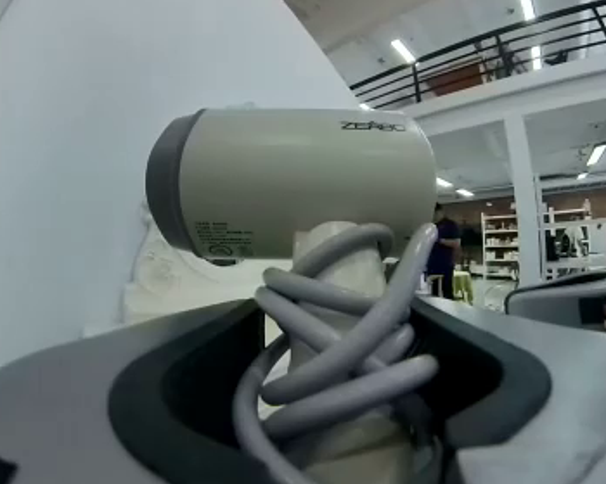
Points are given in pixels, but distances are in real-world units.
Operator: How far is the spot at 496,133 located from the spot at 253,211? A rough figure will do. Reply in plain English.
Robot: Just about 356 centimetres.
Operator: Need depth of the spot at 496,133 from the camera. A rough figure will do. Reply in plain English.
Robot: The camera is 248 centimetres from the spot at 496,133.
Operator: What's the camera depth reading for the spot at 470,89? A rough figure will do. Reply in plain English.
Robot: That's 220 centimetres.
Operator: What's the camera's distance to the spot at 234,30? A rough figure will do. Reply in plain English.
Robot: Estimated at 89 centimetres.
Operator: What distance separates the spot at 144,197 from the camera? A rough figure will do. Reply in plain English.
Robot: About 79 centimetres from the camera.
Operator: What's the distance to the spot at 253,211 from the camera position? A rough figure will do. Reply in plain English.
Robot: Roughly 11 centimetres from the viewpoint.
Operator: Looking at this photo, what's the depth of the spot at 234,317? A rough figure will do. Reply in plain English.
Robot: Close to 10 centimetres.
